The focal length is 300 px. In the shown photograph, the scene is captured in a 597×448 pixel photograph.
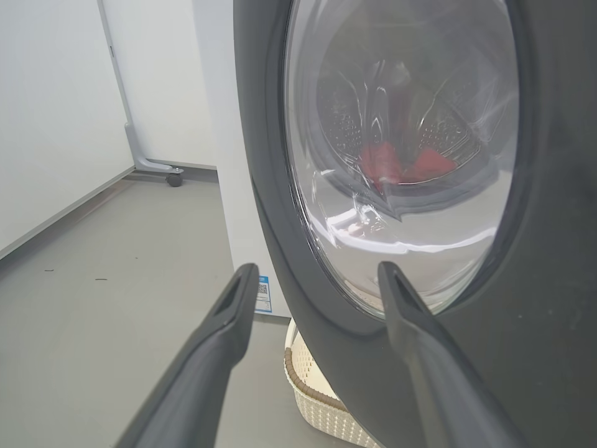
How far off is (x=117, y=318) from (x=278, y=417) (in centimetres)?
33.6

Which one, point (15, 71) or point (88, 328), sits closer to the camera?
point (88, 328)

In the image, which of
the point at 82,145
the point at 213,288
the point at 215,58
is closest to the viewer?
the point at 215,58

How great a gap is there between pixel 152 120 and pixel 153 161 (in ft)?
0.528

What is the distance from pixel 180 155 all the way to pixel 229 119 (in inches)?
32.42

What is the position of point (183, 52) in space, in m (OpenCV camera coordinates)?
(-0.367, -0.551, 1.005)

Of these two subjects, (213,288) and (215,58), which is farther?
(213,288)

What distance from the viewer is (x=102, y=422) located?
417mm

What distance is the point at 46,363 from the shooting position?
0.469m

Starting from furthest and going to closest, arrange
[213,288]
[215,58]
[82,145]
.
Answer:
[82,145] > [213,288] > [215,58]

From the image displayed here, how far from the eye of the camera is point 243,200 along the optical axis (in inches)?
20.38

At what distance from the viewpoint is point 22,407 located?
41.5 centimetres

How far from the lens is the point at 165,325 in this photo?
1.814 feet

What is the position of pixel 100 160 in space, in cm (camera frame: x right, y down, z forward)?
(-66.4, -21.4, 104.9)

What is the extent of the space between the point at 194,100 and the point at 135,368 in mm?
884

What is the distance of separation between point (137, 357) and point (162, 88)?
920mm

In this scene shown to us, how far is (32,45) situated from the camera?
0.790 m

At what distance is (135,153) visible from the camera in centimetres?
120.6

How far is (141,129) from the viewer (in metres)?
1.168

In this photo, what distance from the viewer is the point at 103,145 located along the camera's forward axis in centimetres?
106.5

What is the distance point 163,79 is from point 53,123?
0.360m

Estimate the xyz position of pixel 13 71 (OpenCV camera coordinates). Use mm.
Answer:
(-697, -375, 753)
